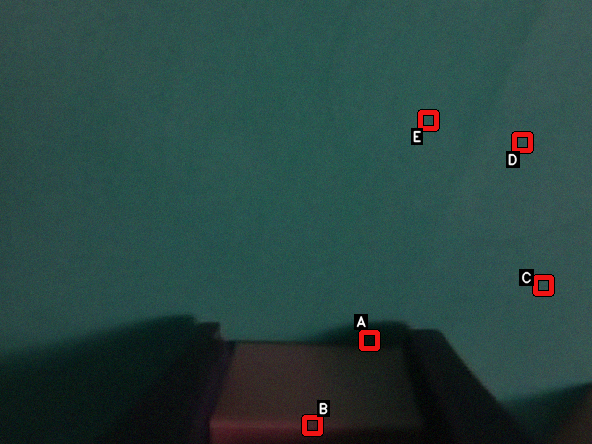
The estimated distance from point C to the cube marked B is 54 millimetres.
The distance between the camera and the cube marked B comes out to 98 millimetres.
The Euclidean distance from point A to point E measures 43 millimetres.
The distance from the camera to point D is 122 millimetres.
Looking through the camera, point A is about 131 millimetres away.
